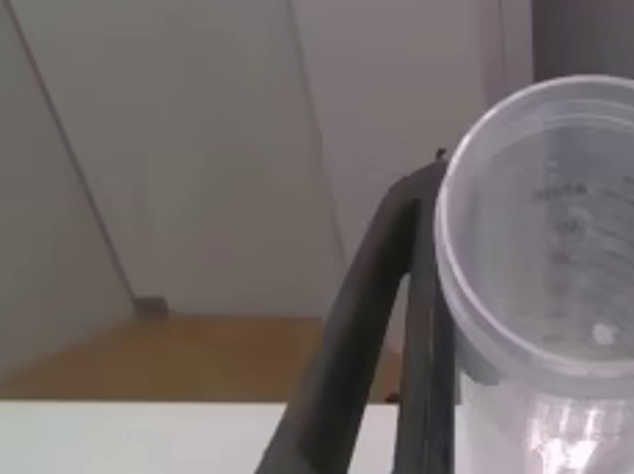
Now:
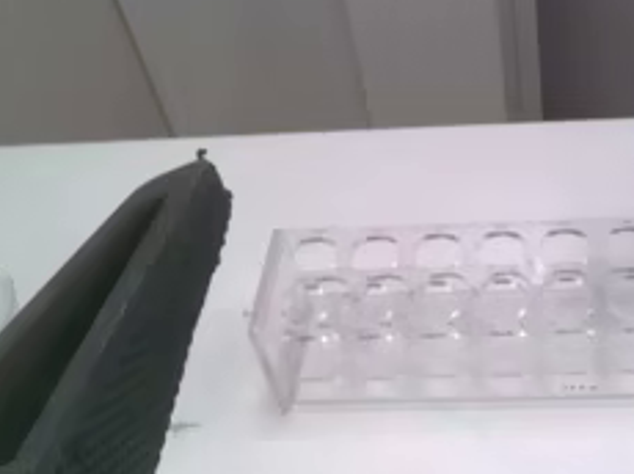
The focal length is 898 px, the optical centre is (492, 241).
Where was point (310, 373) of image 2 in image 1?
out of view
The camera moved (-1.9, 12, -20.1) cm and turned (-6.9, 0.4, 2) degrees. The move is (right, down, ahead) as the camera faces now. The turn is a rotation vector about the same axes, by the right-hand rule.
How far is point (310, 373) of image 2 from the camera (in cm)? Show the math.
Match in image 1: out of view, so can't triangulate
Depth ~ 54.4 cm
